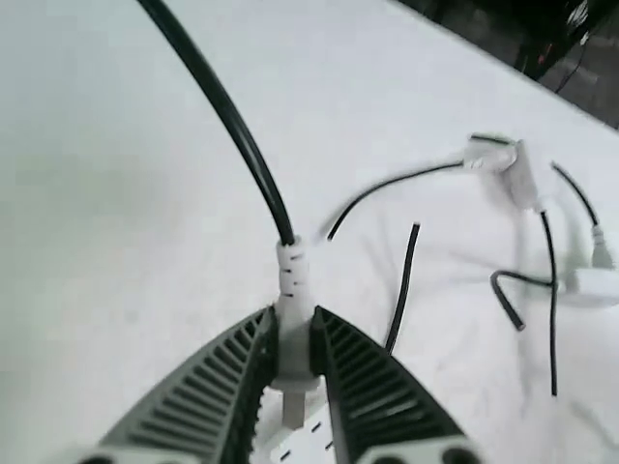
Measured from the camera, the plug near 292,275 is 121 millimetres away.
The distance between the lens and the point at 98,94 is 306 millimetres.
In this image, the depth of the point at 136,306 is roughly 264 millimetres.
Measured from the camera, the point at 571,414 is 298 millimetres away.
